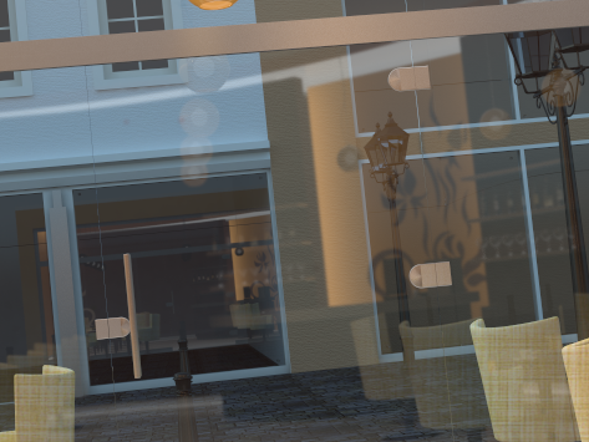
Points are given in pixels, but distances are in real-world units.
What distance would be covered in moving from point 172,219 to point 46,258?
64cm

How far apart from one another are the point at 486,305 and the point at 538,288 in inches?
11.3

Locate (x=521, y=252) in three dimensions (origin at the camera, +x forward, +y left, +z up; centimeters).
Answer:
(560, -115, -16)

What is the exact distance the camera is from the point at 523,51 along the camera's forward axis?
18.6 feet

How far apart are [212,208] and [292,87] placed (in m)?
0.73

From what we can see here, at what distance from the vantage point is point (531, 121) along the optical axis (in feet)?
18.6

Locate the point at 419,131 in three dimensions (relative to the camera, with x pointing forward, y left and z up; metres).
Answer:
(5.59, -0.63, 0.45)

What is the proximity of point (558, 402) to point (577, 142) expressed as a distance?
133 cm

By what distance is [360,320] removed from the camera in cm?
549

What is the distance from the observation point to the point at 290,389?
5433 millimetres

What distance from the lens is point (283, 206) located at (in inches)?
216

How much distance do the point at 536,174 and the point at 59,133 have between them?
2404 millimetres

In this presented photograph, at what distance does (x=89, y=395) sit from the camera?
17.5ft

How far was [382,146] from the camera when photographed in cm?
557

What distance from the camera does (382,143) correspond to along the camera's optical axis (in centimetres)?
557

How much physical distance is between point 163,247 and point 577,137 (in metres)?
2.18

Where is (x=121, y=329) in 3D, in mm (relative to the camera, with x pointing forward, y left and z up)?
(5366, 841, -527)

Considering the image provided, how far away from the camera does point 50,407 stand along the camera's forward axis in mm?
5310
